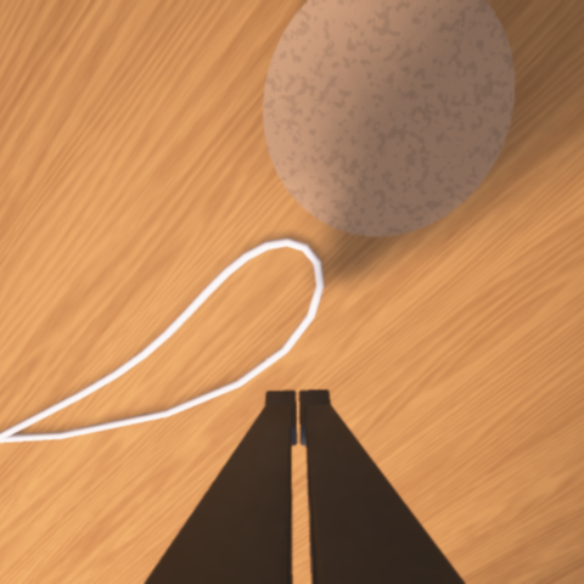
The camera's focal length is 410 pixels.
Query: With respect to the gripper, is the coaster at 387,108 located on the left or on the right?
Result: right
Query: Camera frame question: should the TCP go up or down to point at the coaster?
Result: up
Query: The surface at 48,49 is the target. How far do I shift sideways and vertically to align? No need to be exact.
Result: 8 centimeters to the left and 11 centimeters up
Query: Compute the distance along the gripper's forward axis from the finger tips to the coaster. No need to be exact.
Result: 4 centimeters
